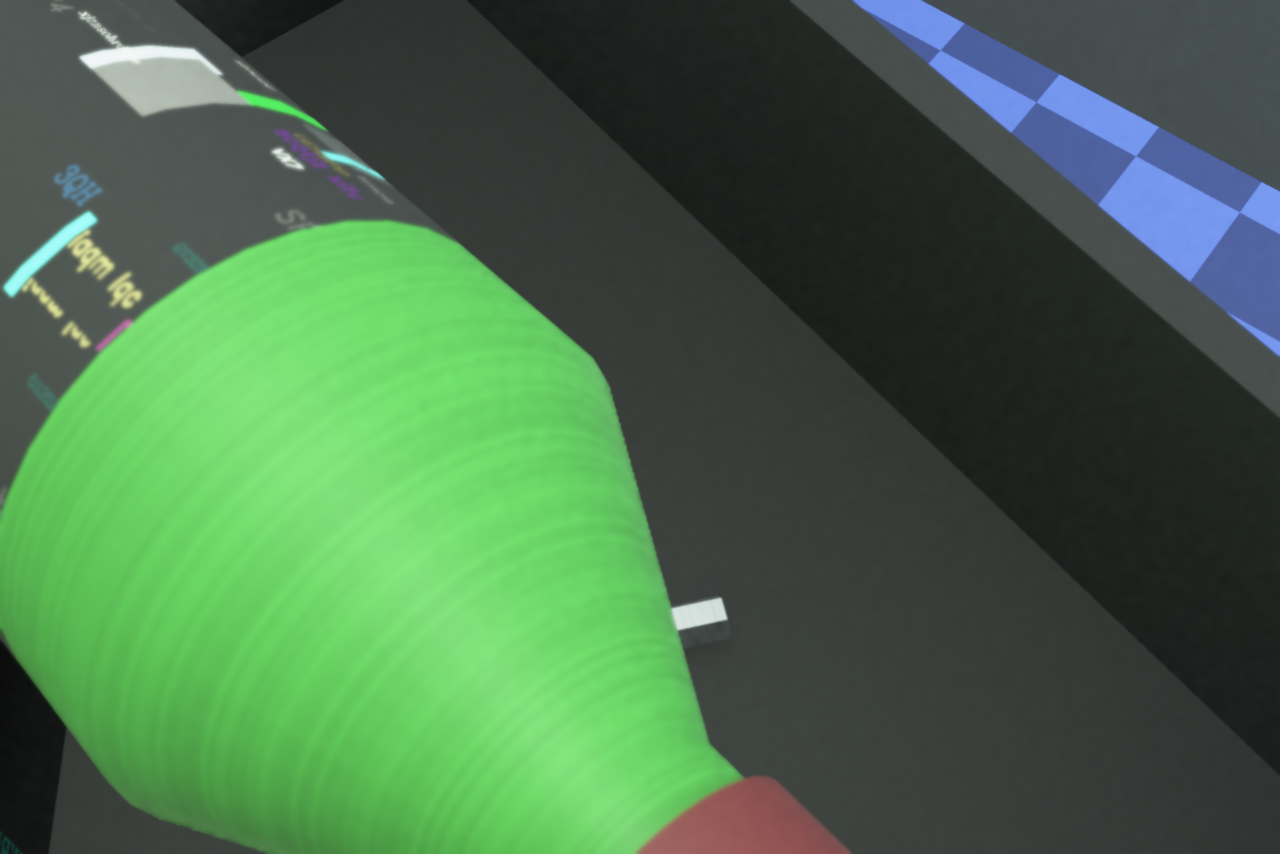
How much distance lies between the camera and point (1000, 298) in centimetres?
26.3

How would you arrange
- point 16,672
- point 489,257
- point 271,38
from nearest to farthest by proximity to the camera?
point 16,672 → point 489,257 → point 271,38

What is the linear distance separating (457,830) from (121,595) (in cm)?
3.9

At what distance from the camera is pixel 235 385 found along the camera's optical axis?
16.4 centimetres

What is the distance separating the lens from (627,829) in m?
0.156

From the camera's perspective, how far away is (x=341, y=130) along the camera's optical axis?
34.1cm

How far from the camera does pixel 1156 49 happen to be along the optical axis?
2.351ft

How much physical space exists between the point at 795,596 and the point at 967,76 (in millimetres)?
128

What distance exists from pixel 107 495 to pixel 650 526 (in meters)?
0.143

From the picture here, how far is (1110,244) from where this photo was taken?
0.240m

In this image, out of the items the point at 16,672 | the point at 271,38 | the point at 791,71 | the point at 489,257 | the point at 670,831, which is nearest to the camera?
the point at 670,831

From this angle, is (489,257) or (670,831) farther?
(489,257)

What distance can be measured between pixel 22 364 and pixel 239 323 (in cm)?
2.4

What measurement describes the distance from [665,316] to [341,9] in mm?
102

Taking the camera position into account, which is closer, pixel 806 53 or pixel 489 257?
pixel 806 53

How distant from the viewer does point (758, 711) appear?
0.280 meters

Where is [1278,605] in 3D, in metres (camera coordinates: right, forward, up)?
(0.094, 0.250, -0.026)

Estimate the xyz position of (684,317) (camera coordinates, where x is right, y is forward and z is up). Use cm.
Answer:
(0.8, 31.9, 2.0)

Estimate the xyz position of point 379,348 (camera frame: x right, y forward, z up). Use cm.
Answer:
(-2.5, 16.6, 0.8)

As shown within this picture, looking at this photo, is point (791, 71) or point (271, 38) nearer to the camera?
point (791, 71)

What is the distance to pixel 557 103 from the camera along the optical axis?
1.133 feet

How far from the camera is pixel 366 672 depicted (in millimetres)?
159

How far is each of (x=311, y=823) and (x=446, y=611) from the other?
0.086ft
